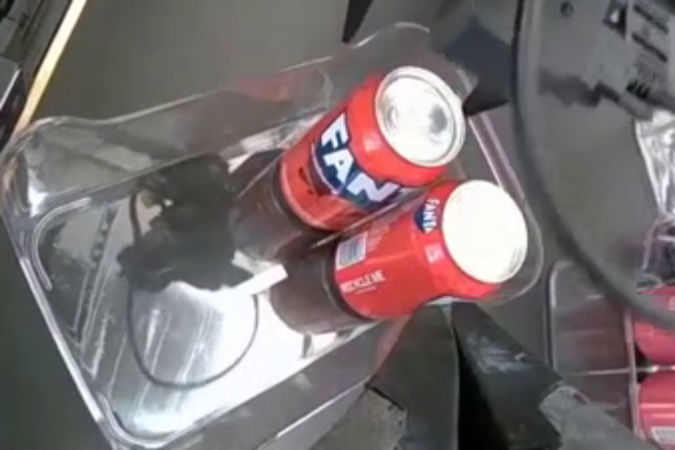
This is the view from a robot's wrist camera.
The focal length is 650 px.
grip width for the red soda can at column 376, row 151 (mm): 61
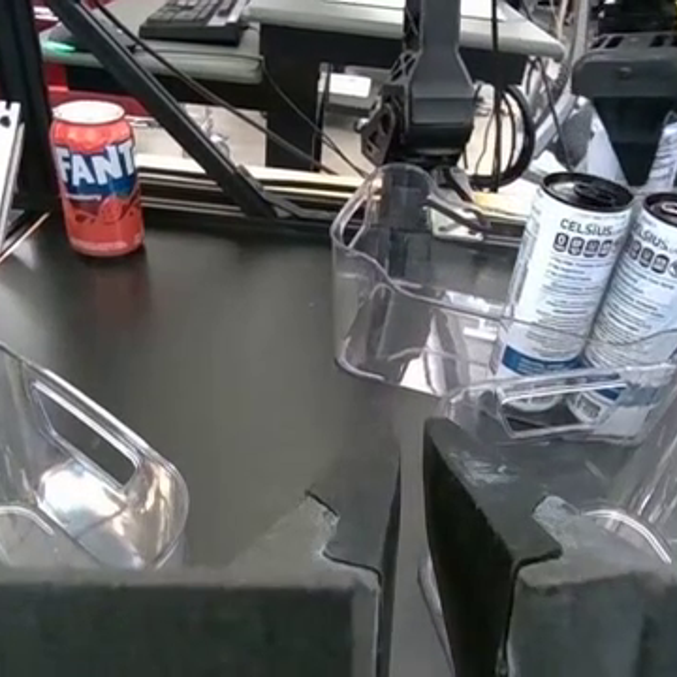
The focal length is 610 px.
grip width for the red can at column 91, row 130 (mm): 60
